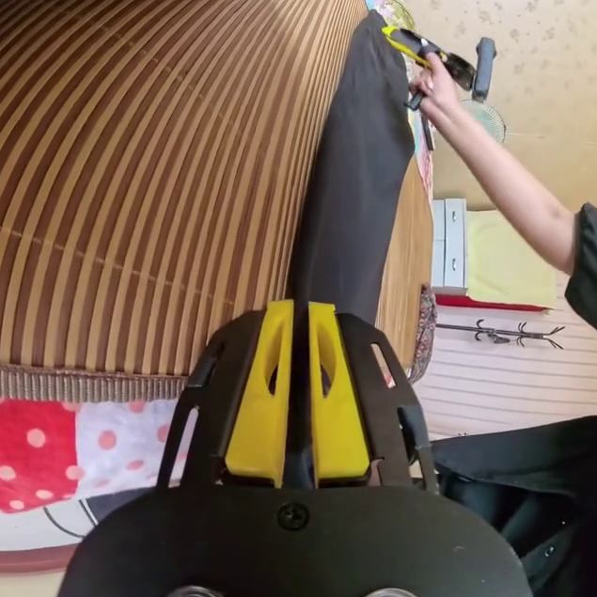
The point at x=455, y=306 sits 2.84 m from the camera.
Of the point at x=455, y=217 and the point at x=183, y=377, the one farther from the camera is the point at x=455, y=217.
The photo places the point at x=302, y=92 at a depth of 0.27 m.
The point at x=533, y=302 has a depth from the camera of 2.16 m.
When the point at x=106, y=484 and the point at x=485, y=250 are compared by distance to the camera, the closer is the point at x=106, y=484.
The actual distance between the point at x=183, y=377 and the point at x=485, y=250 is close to 3.26 m.
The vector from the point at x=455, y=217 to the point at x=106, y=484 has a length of 3.29 m.
